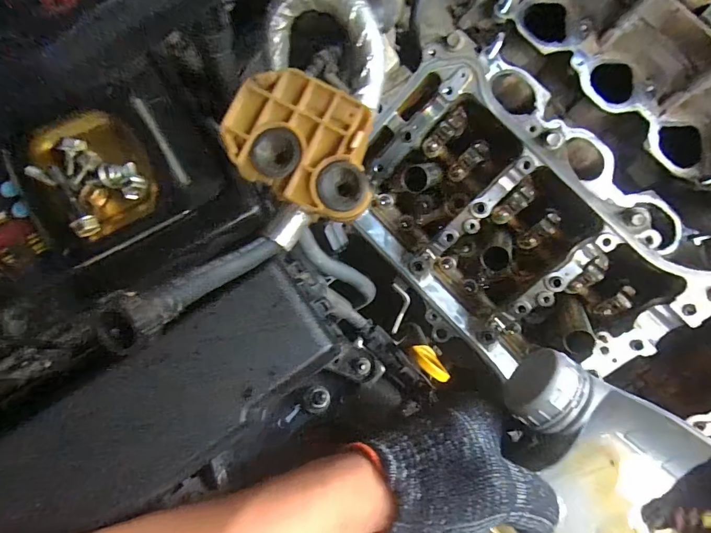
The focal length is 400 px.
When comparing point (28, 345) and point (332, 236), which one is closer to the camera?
point (28, 345)

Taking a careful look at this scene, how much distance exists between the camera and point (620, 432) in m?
0.307

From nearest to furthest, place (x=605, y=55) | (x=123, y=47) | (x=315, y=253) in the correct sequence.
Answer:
(x=123, y=47)
(x=315, y=253)
(x=605, y=55)

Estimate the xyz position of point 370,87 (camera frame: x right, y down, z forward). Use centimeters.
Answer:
(0.9, -10.9, 24.1)

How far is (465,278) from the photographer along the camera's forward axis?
1.552 feet

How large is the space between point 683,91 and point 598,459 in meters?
0.414

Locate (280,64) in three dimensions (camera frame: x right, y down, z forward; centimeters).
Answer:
(-5.0, -13.6, 26.7)

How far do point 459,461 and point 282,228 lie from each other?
0.165m

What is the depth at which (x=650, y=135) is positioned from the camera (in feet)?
1.486

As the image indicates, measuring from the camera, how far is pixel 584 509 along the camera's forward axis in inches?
11.98

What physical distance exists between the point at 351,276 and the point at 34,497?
0.233 metres

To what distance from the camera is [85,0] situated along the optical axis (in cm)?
18.9

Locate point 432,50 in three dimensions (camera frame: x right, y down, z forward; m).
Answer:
(0.075, -0.211, 0.386)

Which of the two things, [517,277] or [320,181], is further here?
[517,277]

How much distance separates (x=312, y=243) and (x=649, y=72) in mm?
453

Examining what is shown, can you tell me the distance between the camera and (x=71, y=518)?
7.72 inches

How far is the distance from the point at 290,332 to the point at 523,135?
303 mm

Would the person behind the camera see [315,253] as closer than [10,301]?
No

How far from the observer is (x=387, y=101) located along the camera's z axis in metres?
0.410

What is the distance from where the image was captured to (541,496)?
21.4 cm

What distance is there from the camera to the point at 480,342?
0.436 meters

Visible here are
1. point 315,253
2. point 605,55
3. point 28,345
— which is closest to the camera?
point 28,345

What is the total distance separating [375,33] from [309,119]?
77 mm
